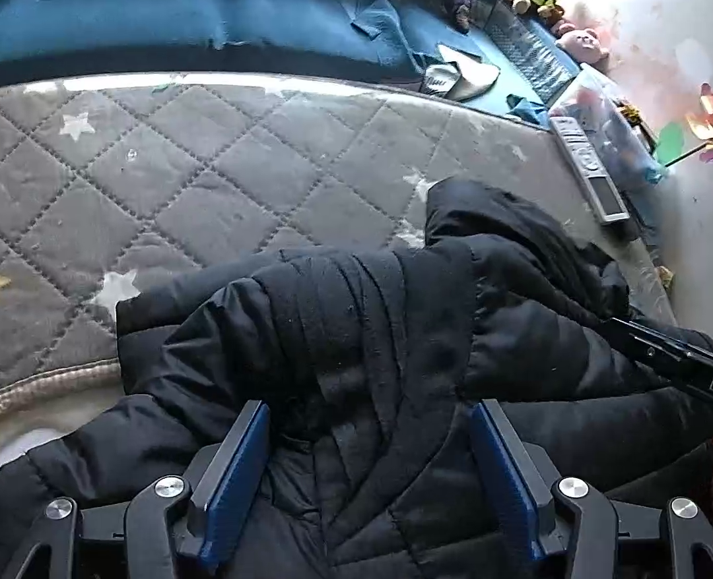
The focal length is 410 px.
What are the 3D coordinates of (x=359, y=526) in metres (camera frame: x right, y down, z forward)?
(0.000, 0.087, 0.132)

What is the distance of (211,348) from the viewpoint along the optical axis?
0.432 ft

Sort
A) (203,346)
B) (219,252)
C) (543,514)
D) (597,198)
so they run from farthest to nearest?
(597,198), (219,252), (203,346), (543,514)

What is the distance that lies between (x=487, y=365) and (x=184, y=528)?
0.125 metres

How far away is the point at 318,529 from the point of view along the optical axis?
0.133m

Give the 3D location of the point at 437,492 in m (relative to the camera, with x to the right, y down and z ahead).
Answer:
(0.029, 0.075, 0.134)

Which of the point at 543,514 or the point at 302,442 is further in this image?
the point at 302,442

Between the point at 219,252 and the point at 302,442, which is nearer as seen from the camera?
the point at 302,442

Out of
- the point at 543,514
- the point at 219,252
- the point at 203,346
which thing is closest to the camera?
the point at 543,514

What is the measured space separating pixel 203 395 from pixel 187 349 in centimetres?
1.7

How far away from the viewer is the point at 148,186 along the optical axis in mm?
225

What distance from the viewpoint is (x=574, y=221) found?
43.6 cm

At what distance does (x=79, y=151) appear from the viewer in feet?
0.697

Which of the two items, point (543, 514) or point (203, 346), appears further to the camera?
point (203, 346)

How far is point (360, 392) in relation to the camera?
0.148m

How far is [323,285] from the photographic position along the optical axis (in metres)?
0.153

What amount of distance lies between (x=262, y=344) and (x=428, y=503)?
3.30 inches

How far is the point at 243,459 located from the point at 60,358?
0.132m

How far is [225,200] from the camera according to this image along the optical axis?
24.4cm

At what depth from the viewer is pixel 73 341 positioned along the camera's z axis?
0.539ft

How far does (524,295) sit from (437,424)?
7.6 centimetres

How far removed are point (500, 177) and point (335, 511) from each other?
364 millimetres

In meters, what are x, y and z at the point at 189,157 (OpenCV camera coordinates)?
(-0.113, -0.089, 0.248)
